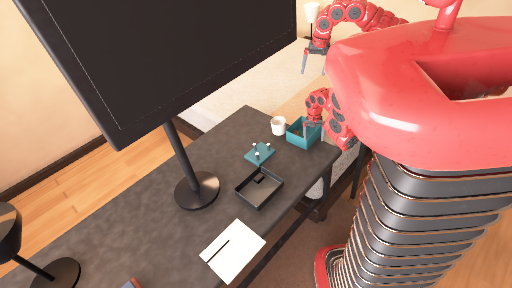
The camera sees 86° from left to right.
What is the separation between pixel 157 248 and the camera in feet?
4.391

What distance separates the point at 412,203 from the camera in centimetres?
66.3

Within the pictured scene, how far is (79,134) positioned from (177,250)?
241.9 centimetres

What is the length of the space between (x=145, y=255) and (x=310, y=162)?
1.004m

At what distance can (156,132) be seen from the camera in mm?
3246

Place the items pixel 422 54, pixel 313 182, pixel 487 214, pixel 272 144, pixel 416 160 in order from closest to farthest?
pixel 416 160 → pixel 422 54 → pixel 487 214 → pixel 313 182 → pixel 272 144

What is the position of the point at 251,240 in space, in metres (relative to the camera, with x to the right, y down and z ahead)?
(-0.021, 0.460, 1.301)

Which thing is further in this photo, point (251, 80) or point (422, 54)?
point (251, 80)

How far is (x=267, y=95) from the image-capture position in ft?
7.846

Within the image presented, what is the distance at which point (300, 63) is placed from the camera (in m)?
2.728

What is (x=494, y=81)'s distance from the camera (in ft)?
1.988

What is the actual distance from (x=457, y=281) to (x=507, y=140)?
1.801 metres

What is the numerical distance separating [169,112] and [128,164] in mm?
2132

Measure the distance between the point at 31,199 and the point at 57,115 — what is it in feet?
2.852

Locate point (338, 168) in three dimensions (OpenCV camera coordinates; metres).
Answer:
(0.580, 0.172, 1.920)

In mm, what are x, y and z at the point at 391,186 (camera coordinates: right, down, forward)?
(320, 100, 645)

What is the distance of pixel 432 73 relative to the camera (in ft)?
1.926

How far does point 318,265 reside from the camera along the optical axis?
169.8cm

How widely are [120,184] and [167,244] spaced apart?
164.1 cm

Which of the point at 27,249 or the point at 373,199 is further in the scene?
the point at 27,249

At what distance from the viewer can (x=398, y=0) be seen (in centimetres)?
254.6

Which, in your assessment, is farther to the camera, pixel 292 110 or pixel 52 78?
pixel 52 78

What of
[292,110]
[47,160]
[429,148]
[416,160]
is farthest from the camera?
[47,160]
